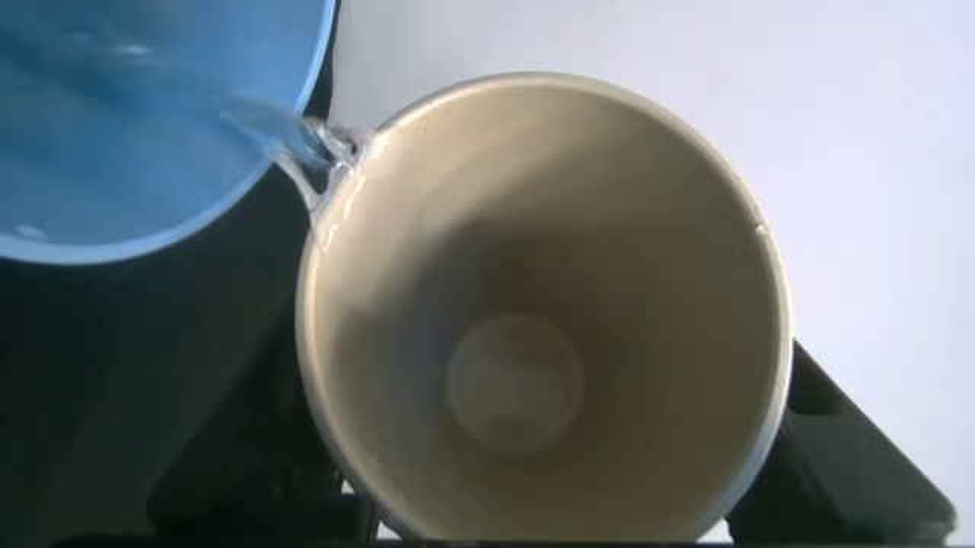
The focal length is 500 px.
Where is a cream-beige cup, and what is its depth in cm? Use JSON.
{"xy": [640, 274], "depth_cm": 11.0}
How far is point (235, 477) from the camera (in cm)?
6.8
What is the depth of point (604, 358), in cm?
13.4
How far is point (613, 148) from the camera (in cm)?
9.2
